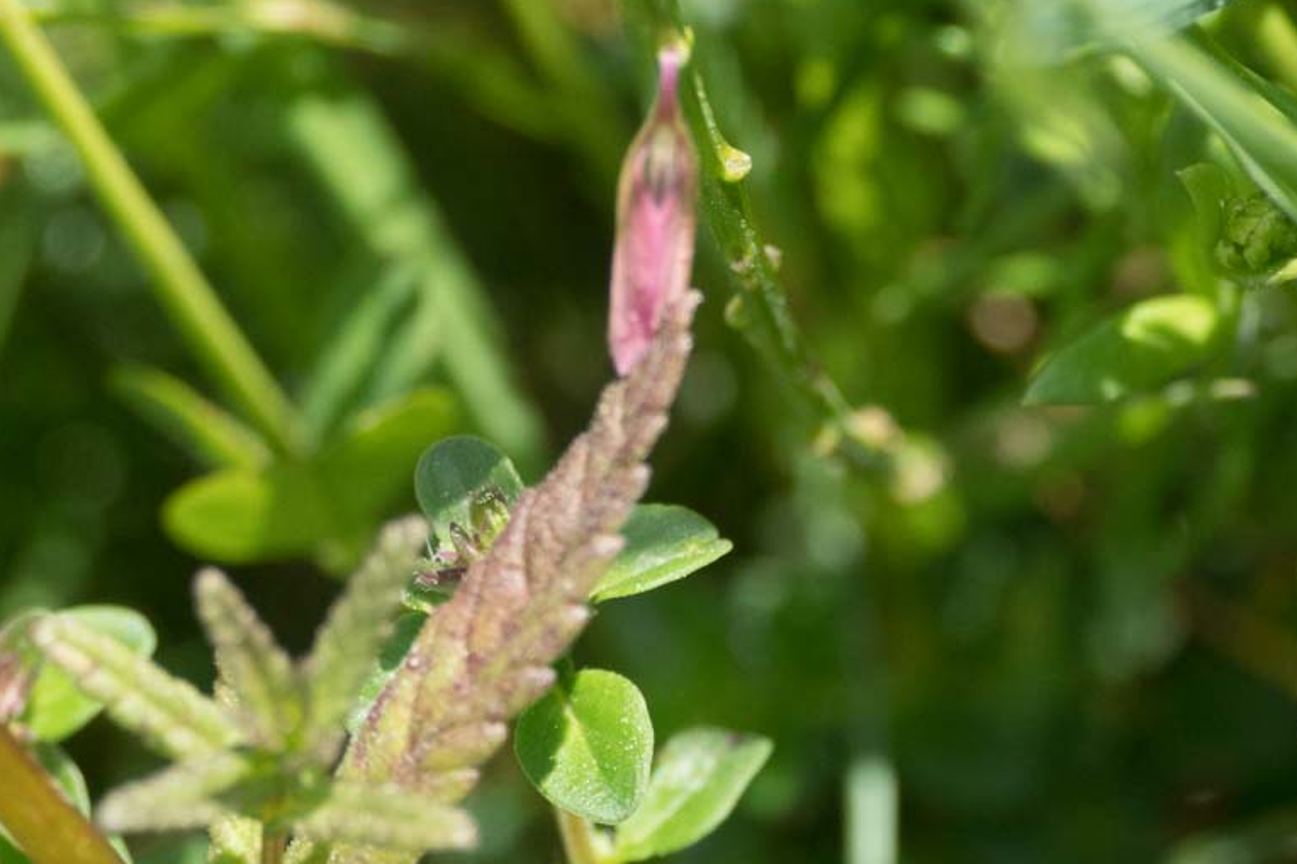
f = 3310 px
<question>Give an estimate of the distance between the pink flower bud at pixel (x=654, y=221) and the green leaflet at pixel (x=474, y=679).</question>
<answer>2 centimeters</answer>
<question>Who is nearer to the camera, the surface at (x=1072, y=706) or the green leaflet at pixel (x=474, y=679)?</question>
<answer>The green leaflet at pixel (x=474, y=679)</answer>
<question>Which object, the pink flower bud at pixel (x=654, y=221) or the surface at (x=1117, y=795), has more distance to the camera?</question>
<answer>The surface at (x=1117, y=795)</answer>
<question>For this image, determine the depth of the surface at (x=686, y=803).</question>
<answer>12 centimeters</answer>
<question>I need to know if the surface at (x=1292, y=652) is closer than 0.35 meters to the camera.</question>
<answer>Yep</answer>
